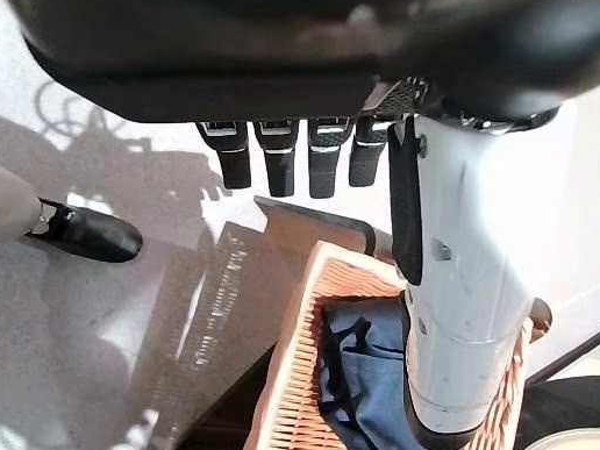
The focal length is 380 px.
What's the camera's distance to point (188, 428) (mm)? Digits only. 487
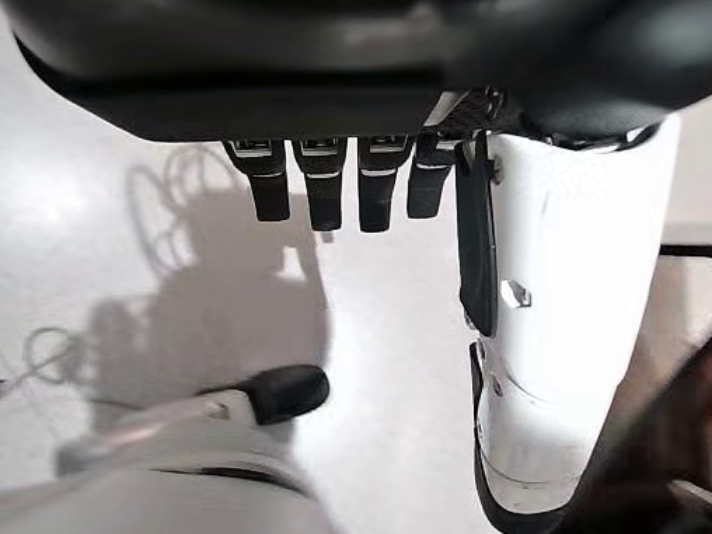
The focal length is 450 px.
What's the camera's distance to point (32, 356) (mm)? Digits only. 446
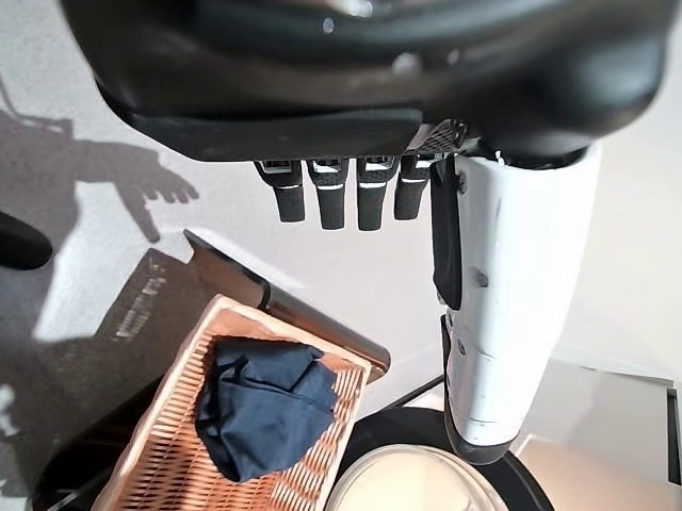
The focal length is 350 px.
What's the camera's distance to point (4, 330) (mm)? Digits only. 409
